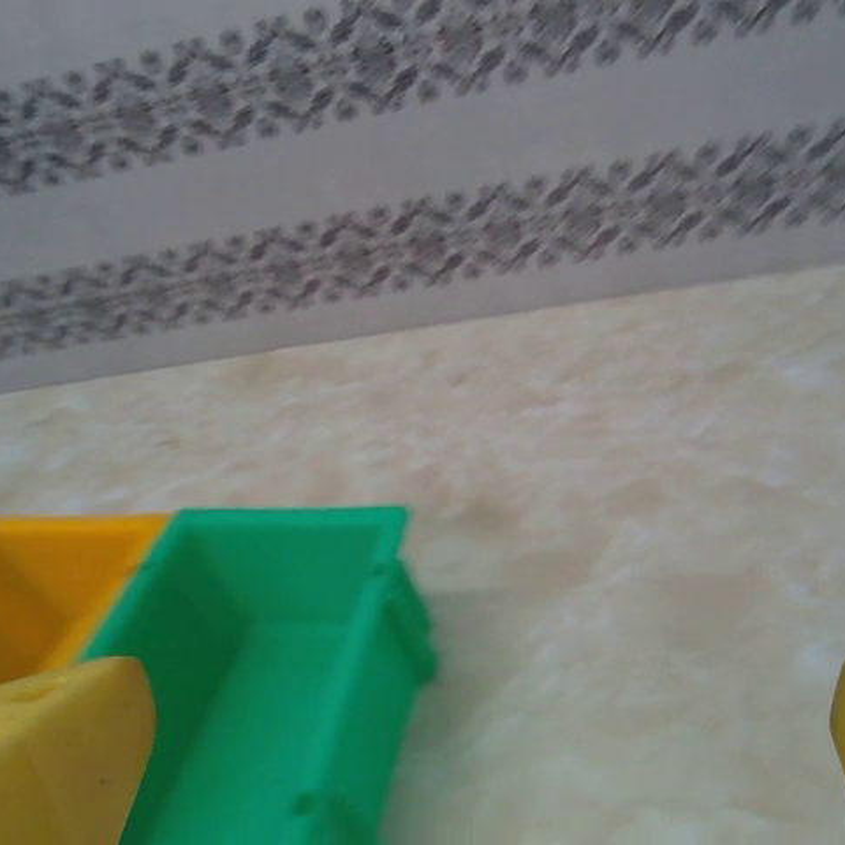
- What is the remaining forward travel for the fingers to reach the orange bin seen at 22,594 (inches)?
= 8.8
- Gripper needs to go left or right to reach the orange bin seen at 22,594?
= left
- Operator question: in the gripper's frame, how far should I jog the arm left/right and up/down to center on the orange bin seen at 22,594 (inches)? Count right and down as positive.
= (-9.8, 6.5)
